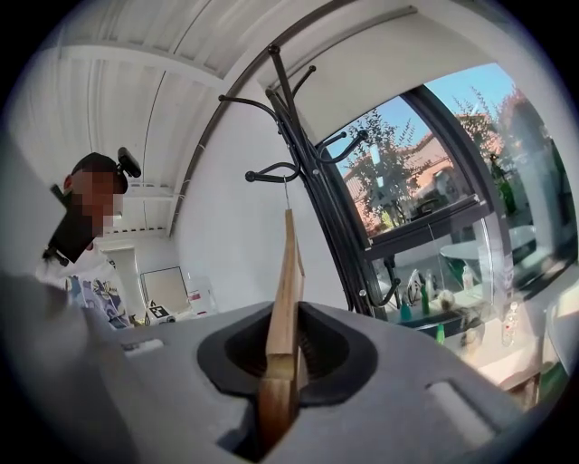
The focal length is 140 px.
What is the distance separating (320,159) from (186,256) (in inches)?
108.58

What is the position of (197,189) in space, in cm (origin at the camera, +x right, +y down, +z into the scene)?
(-113.5, -52.2, 144.2)

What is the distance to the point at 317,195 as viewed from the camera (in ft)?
0.85

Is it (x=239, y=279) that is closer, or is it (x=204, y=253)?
(x=239, y=279)

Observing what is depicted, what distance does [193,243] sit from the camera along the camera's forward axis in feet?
5.65

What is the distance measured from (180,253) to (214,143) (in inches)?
99.04

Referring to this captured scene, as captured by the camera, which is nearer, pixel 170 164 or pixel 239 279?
pixel 239 279

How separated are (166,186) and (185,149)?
93.1 centimetres

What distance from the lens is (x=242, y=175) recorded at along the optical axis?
863mm

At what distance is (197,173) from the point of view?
1437 mm

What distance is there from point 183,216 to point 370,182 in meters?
2.66

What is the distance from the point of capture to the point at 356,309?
9.02 inches

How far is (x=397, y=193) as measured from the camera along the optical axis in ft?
1.93

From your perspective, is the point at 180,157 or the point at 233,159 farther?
the point at 180,157

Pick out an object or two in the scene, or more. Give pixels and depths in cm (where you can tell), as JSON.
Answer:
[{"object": "rack", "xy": [312, 173], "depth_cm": 26.5}, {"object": "hanger", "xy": [288, 273]}]

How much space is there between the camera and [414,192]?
535mm

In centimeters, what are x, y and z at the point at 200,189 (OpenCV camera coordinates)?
(-105.0, -49.7, 138.6)

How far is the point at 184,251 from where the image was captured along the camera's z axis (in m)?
2.21
